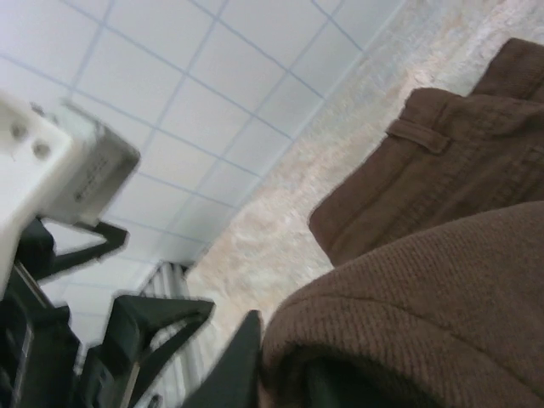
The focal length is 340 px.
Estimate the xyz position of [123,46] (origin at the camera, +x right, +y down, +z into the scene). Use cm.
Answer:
(-14.5, -15.2, 31.6)

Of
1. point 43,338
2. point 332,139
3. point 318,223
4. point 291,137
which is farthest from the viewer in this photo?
point 291,137

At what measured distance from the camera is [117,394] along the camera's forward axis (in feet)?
0.429

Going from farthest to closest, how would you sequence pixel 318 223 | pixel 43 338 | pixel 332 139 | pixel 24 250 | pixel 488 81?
1. pixel 332 139
2. pixel 318 223
3. pixel 488 81
4. pixel 24 250
5. pixel 43 338

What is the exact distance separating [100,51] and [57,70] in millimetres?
45

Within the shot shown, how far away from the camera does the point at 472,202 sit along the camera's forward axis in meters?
0.198

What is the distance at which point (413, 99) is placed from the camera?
0.248 meters

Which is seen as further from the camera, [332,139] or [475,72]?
[332,139]

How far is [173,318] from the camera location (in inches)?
6.04

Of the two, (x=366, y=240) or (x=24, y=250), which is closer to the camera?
(x=24, y=250)

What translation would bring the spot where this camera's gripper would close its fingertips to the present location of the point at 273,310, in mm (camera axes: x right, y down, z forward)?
(-4, 67, 228)

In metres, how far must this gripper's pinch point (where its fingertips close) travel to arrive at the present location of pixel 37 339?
0.091

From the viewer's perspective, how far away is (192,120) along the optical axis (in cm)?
38.9

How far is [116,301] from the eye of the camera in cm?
13.6

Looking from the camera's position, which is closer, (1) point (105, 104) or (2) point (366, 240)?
(2) point (366, 240)

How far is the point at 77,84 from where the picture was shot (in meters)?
0.324

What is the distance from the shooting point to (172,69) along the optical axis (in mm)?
345

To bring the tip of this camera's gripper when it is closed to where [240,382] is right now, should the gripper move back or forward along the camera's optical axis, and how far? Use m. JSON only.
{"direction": "back", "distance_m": 0.038}

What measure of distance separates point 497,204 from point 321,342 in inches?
6.81

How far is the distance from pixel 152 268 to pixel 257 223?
0.786 ft

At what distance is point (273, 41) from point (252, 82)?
50mm

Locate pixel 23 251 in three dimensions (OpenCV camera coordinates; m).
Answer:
(-0.115, 0.021, 0.150)

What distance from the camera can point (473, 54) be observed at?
0.252 m

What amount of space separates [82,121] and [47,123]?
1.2 cm

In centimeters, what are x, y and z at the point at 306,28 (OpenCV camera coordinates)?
(3.4, -19.3, 36.4)

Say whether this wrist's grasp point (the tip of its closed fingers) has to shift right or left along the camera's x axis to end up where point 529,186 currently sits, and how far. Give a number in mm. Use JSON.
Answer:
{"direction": "right", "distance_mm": 138}

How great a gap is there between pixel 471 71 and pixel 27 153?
0.927ft
